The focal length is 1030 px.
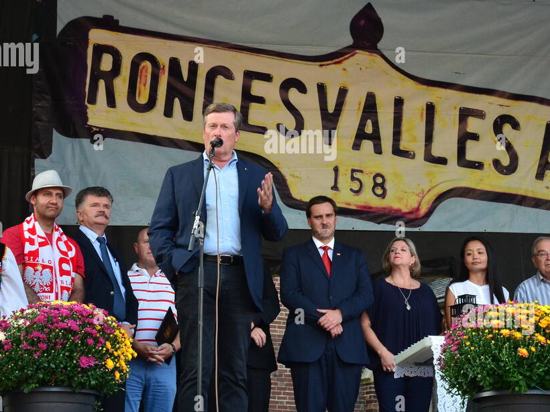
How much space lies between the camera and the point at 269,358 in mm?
5746

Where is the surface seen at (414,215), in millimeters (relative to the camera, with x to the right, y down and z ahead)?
(1135, 76, 8379)

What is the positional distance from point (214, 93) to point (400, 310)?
3192 millimetres

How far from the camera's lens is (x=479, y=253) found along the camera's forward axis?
19.8 ft

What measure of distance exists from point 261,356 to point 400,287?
36.0 inches

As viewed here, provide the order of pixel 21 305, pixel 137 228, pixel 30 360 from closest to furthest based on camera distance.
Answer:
1. pixel 30 360
2. pixel 21 305
3. pixel 137 228

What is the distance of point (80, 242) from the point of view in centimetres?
541

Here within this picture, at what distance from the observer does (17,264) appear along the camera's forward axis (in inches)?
187

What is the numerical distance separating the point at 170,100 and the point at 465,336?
478cm

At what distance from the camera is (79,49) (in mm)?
8272

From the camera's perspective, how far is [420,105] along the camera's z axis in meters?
8.59

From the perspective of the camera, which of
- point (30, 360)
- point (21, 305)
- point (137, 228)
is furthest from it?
point (137, 228)

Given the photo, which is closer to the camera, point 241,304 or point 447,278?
point 241,304

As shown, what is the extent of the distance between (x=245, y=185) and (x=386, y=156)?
4076 millimetres

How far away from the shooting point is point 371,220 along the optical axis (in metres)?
8.33

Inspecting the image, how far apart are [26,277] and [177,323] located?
0.83 m

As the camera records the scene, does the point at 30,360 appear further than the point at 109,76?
No

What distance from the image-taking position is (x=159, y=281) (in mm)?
6019

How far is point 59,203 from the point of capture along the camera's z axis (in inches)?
211

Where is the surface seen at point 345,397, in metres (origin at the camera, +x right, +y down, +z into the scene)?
(0.37, 1.00, 5.40)

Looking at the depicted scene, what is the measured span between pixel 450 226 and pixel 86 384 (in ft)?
16.4

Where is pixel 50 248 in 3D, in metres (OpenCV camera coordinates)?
(-1.12, 0.21, 5.22)

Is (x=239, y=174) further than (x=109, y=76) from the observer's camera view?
No
